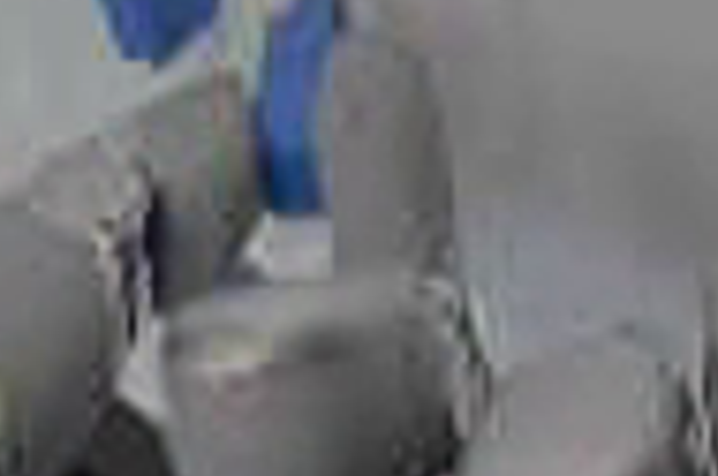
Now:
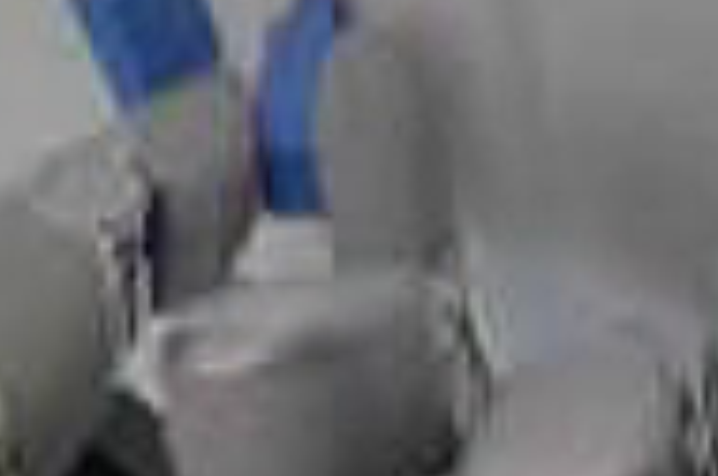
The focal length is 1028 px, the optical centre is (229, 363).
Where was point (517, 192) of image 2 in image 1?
[507, 134]
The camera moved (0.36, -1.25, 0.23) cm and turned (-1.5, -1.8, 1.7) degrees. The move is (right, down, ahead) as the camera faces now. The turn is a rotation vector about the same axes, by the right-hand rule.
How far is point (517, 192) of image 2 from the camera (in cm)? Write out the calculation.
Match in image 1: (507, 134)
Lens distortion: too large to triangulate
Estimated depth ~ 14.1 cm
